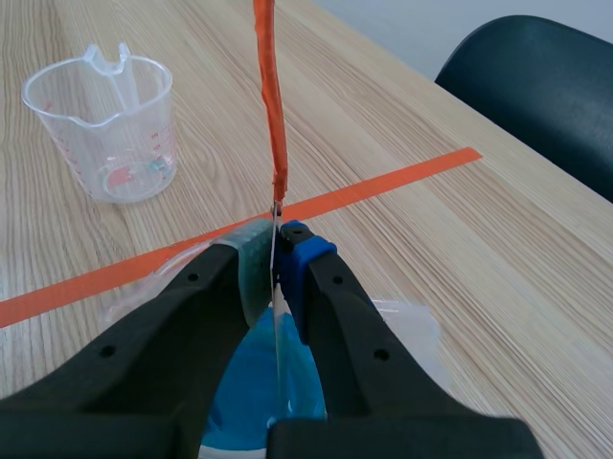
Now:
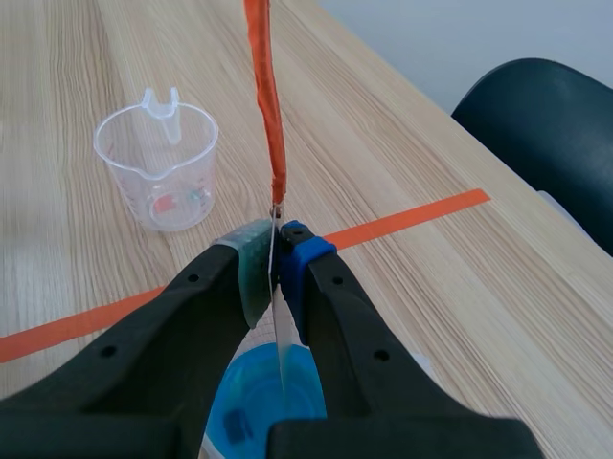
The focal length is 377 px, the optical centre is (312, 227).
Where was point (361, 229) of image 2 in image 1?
[344, 191]
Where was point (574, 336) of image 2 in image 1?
[589, 290]
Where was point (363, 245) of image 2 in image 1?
[347, 208]
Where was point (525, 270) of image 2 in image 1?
[527, 225]
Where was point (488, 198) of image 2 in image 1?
[480, 156]
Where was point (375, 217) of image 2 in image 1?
[359, 179]
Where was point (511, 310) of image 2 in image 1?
[518, 267]
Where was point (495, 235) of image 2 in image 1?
[491, 192]
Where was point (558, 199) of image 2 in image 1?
[552, 160]
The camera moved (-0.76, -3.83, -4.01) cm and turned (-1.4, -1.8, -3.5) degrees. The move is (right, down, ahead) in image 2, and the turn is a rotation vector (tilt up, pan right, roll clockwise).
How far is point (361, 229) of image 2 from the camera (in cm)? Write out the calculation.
Match in image 1: (344, 191)
Lens distortion: small
With the camera's turn undone = (344, 191) rotated by (1.4, 1.8, 3.5) degrees = (358, 184)
Disparity in y = 184 - 229 = -45 px
Pixels from centre = 184 - 227 = -43 px
Depth = (focal length * move down - pixels from centre * move ahead) / disparity = (377 * (-3.83) - (-43) * (-4.01)) / (-45) = (-1443.91 - 172.43) / (-45) = -1616.34 / (-45) = 35.9 cm
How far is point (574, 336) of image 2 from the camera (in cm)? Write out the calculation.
Match in image 1: (589, 290)
Lens distortion: small
With the camera's turn undone = (589, 290) rotated by (1.4, 1.8, 3.5) degrees = (602, 299)
Disparity in y = 299 - 336 = -37 px
Pixels from centre = 299 - 227 = 72 px
Depth = (focal length * move down - pixels from centre * move ahead) / disparity = (377 * (-3.83) - 72 * (-4.01)) / (-37) = (-1443.91 - (-288.72)) / (-37) = -1155.19 / (-37) = 31.2 cm
